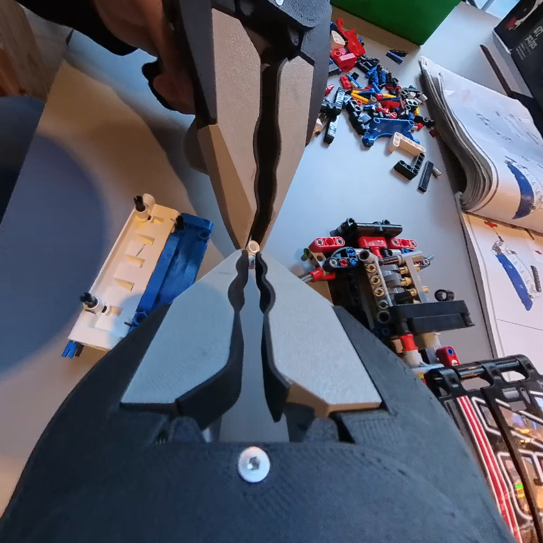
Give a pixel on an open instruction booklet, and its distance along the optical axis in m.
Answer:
(503, 175), 0.275 m

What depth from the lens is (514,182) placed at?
0.908ft

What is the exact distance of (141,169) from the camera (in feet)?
0.622

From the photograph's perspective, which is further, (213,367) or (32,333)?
(32,333)

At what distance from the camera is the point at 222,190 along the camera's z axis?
13.3cm

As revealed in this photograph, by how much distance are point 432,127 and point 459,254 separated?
0.585 ft

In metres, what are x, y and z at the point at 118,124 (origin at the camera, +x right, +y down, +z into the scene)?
(-0.118, -0.110, 0.198)

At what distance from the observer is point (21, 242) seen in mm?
143

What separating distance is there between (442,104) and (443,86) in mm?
63

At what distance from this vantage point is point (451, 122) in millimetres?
328

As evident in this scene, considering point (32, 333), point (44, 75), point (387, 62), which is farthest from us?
point (44, 75)

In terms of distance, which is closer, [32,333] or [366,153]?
[32,333]

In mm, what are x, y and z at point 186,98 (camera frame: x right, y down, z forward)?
(-52, -102, 158)

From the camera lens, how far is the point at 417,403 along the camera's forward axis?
0.066 m

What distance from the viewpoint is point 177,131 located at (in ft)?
0.701

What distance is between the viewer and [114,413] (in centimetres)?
5.8

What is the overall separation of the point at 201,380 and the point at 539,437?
149 millimetres

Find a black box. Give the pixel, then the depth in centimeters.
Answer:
[542,29], 50.9 centimeters

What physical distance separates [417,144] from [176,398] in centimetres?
34.4
